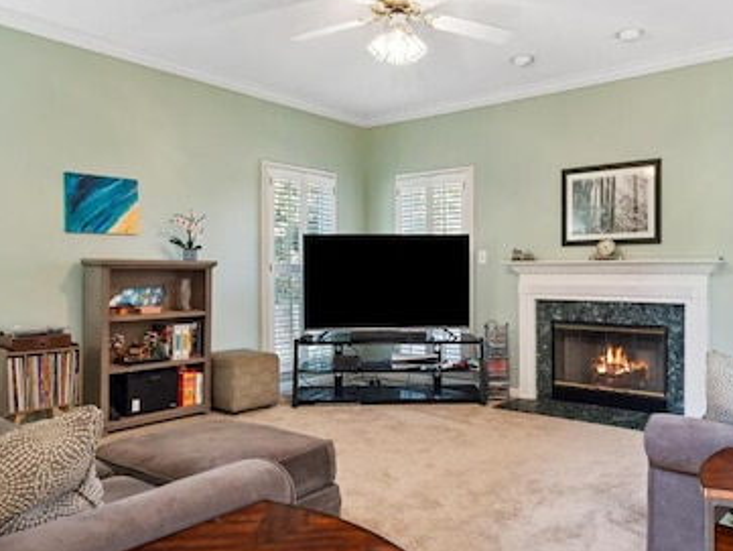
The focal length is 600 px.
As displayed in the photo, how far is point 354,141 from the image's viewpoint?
6339mm

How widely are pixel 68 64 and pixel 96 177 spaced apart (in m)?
0.78

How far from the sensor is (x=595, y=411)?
4.53 m

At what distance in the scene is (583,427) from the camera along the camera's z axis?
411cm

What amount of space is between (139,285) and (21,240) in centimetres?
85

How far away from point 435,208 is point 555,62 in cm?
183

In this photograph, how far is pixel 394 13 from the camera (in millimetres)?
3248

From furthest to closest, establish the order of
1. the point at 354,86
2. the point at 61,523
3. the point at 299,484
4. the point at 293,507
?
the point at 354,86
the point at 299,484
the point at 293,507
the point at 61,523

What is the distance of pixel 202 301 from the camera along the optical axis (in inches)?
190

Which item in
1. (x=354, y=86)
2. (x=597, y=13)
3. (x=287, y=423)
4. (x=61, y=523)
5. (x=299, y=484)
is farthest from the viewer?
(x=354, y=86)

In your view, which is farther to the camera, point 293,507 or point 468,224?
point 468,224

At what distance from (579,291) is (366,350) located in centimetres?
227

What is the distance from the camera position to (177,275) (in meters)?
4.85

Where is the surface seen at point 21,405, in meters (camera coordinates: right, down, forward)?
(-2.09, 0.79, 3.79)

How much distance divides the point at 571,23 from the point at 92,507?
3.78 metres

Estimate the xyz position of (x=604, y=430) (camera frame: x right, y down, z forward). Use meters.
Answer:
(1.66, 1.07, 4.05)

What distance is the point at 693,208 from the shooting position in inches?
169

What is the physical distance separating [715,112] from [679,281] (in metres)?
1.25

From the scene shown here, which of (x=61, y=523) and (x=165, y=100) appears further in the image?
(x=165, y=100)

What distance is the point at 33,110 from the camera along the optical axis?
407 centimetres

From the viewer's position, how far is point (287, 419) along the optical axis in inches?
179

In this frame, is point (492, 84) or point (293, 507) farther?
point (492, 84)

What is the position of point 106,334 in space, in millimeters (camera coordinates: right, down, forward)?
(-1736, 395, 4146)
